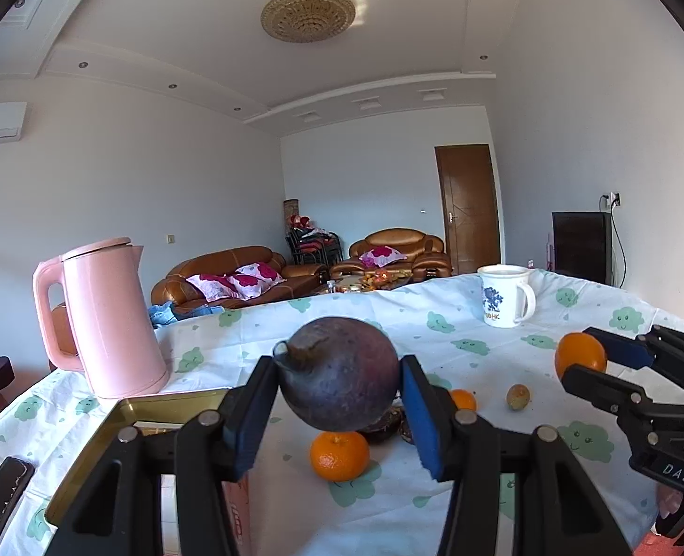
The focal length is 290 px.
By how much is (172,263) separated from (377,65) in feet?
10.738

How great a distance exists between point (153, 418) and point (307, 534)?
226 mm

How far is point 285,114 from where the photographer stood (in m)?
3.765

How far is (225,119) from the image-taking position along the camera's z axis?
3.389 metres

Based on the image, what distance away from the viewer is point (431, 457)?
68 millimetres

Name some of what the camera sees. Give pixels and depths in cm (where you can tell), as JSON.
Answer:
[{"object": "white mug", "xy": [506, 297], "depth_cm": 42.3}, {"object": "open pink tin", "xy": [158, 412], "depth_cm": 25.0}, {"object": "phone", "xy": [3, 489]}, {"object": "dark purple round fruit", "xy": [341, 372], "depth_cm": 9.7}, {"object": "small mandarin", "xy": [340, 455], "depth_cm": 18.2}, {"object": "small yellowish fruit", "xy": [517, 396], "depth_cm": 22.6}]

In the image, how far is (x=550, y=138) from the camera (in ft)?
6.366

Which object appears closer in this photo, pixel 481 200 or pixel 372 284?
pixel 372 284

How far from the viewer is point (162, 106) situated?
92.45 inches

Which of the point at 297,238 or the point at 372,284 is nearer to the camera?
the point at 372,284

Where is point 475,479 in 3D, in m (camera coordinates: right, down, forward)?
(0.032, 0.047, 0.050)

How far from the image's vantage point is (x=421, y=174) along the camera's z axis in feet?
13.621

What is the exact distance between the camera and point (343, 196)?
14.948ft

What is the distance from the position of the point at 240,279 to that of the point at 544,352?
8.995 ft

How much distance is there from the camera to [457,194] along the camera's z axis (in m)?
4.067

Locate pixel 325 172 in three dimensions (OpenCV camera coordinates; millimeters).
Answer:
(-270, -1755, 4578)

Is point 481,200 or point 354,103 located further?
point 481,200

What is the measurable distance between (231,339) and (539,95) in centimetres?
313.3
